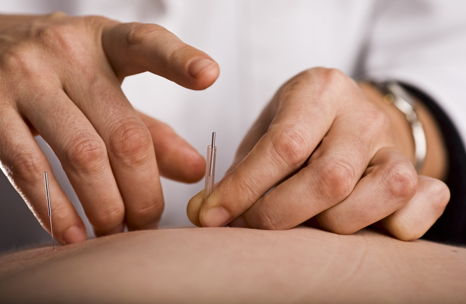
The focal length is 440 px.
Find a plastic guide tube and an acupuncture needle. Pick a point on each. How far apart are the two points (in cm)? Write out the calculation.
Plastic guide tube: at (210, 168), depth: about 19.7 cm
Acupuncture needle: at (48, 206), depth: about 20.8 cm
Gap in the image plane: about 7.9 cm
Depth gap = 20.8 - 19.7 = 1.1 cm
Distance = sqrt(gap in the image plane^2 + depth gap^2) = sqrt(7.9^2 + 1.1^2) = 8.0 cm
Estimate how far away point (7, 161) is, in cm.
20.7
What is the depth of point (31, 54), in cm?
21.7
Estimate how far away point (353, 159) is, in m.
0.20
